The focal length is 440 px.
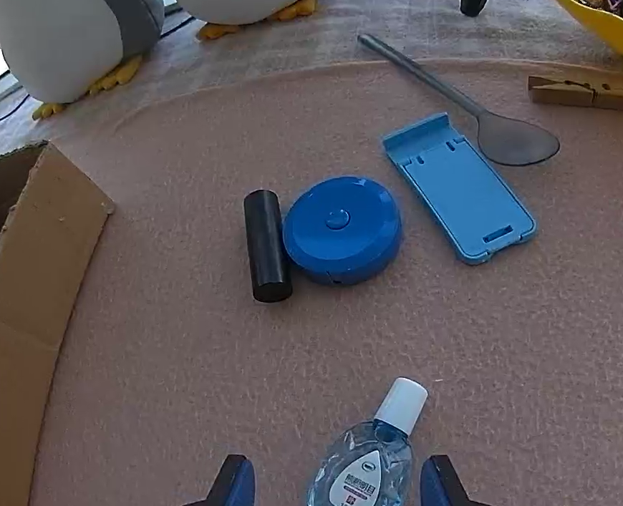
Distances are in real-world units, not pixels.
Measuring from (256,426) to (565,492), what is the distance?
0.120 metres

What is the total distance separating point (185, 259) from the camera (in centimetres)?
22.0

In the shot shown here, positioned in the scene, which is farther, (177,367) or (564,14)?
(564,14)

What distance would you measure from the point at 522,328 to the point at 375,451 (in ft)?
0.238

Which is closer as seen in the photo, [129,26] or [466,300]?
[466,300]

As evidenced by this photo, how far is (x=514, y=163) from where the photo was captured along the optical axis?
0.178 metres

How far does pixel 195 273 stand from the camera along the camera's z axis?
213 mm

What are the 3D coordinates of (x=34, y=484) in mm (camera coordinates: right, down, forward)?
(-155, 115, 182)

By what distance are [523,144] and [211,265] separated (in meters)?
0.159

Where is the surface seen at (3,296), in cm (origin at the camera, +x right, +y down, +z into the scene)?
(-15.2, 1.2, 18.0)

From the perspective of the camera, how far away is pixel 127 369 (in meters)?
0.198

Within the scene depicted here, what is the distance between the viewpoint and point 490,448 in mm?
133

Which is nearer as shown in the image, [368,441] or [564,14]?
[368,441]

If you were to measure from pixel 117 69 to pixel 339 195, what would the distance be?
0.311 meters

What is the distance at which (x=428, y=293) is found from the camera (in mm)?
170

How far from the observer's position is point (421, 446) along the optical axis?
0.141m

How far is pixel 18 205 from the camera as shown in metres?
0.191

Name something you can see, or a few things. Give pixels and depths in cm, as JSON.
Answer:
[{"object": "wooden clothespin", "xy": [581, 93], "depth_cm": 19.1}, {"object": "round blue case", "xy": [343, 229], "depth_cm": 18.2}, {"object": "grey spoon", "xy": [485, 118], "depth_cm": 20.2}, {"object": "small blue eye-drop bottle", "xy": [366, 474], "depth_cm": 12.6}, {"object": "black cylinder", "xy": [268, 247], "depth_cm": 18.8}, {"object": "blue phone stand", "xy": [460, 188], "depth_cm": 18.7}]
